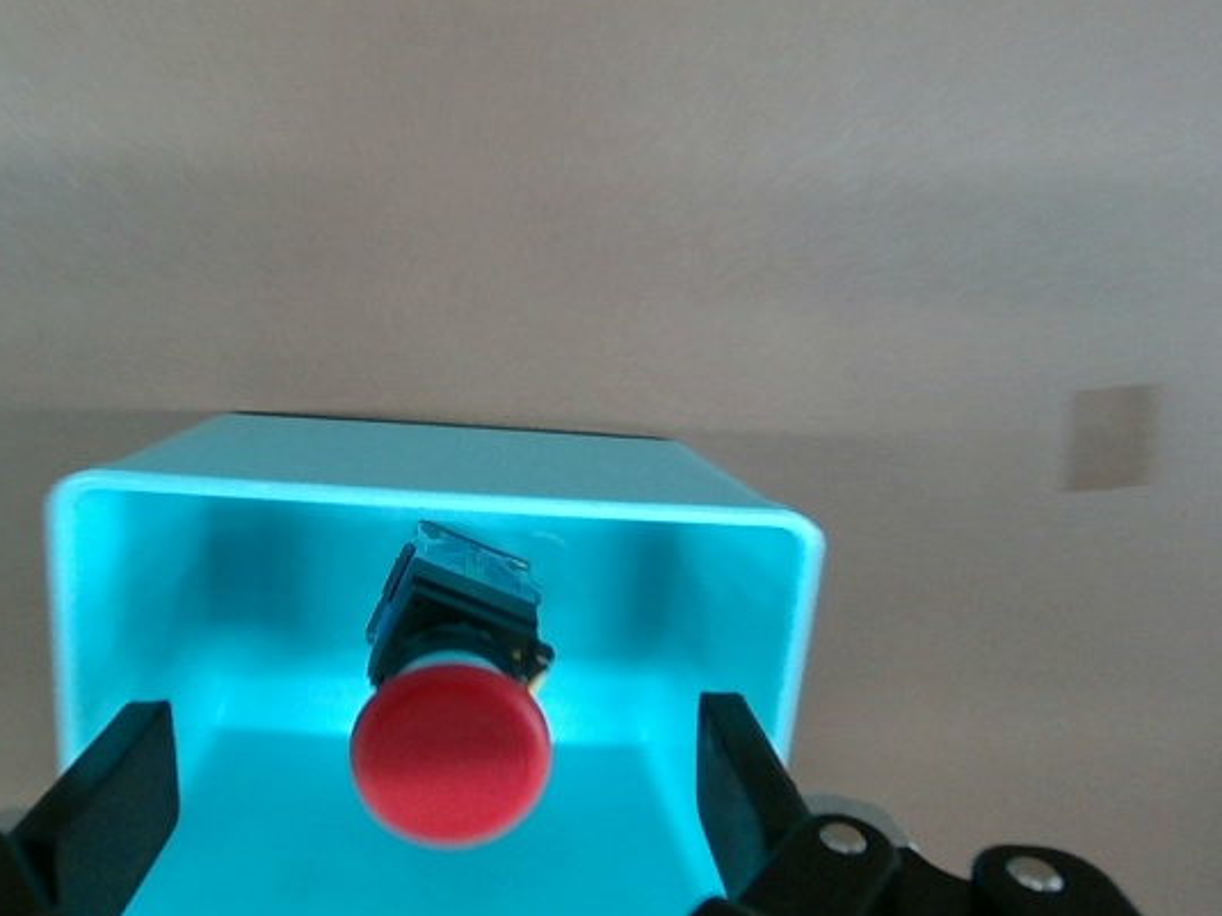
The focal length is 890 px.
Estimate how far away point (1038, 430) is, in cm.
23.9
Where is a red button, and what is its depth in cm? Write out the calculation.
Pixel: (453, 745)
Edge pixels: (352, 756), (549, 756)
Size in the image = 549 − 352 = 197 px
Physical size ≈ 3.1 cm
Distance from the camera = focal length × physical size ÷ size in the image = 890 × 3.1 ÷ 197 = 14.0 cm
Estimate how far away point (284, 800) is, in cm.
22.5
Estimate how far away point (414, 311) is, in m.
0.224
